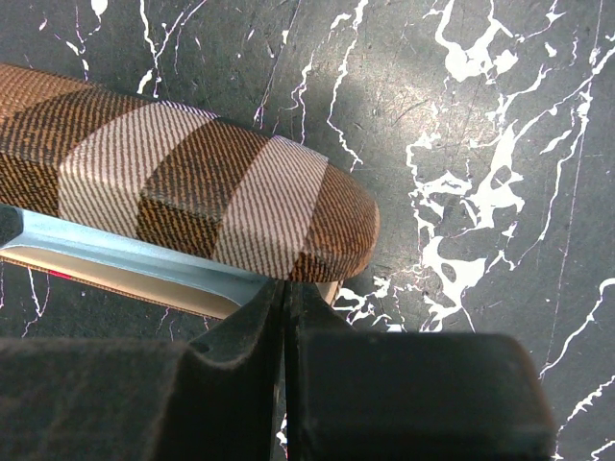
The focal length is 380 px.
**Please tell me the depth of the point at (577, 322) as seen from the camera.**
approximately 16.1 cm

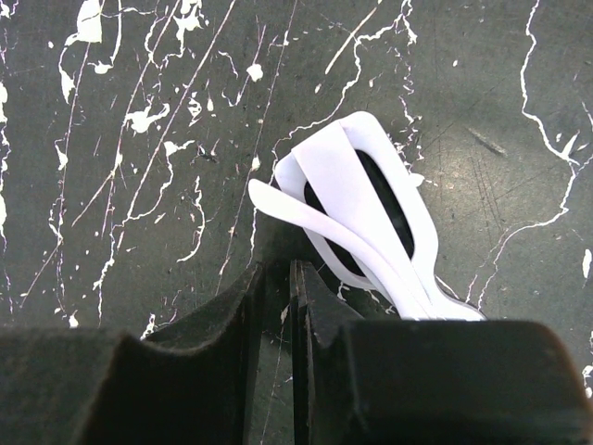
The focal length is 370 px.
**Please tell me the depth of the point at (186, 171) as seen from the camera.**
approximately 15.9 cm

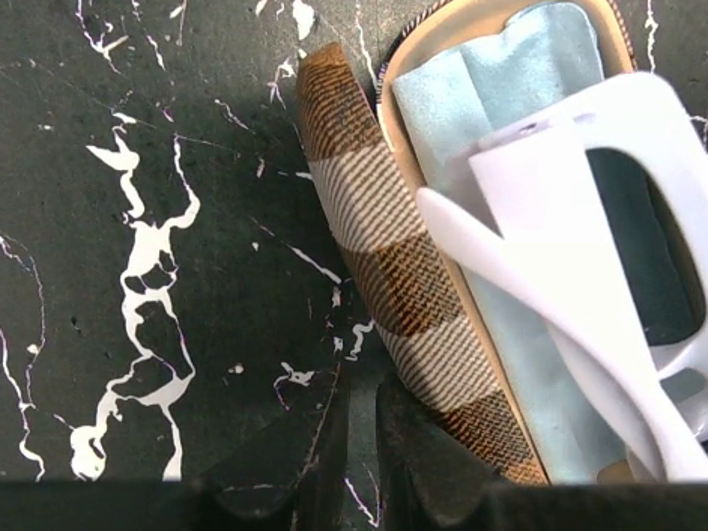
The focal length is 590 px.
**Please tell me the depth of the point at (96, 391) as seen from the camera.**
approximately 18.2 cm

